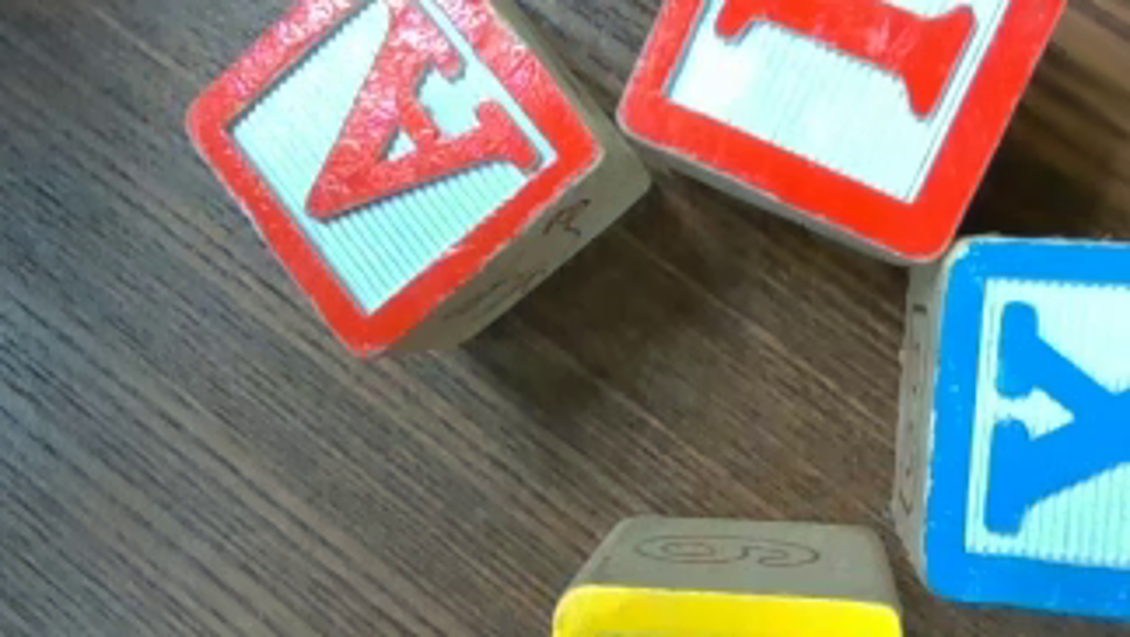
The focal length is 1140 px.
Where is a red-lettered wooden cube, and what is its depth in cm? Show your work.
Pixel: (407, 148)
Edges: (280, 257), (529, 47)
Apparent span = √((529 − 280)² + (257 − 47)²) = 326 px
Actual span ≈ 3.0 cm
Depth = focal length × actual span / apparent span = 1140 × 3.0 / 326 = 10.5 cm
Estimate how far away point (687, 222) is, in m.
0.126
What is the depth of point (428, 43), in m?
0.100
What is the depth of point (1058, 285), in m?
0.090
